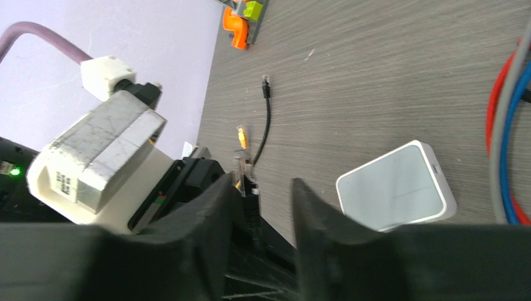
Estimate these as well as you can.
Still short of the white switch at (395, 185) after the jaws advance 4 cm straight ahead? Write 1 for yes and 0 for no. 1
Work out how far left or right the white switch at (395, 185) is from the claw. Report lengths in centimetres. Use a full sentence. The left/right displacement of the white switch at (395, 185) relative to the tool tip is 12.3 cm to the right.
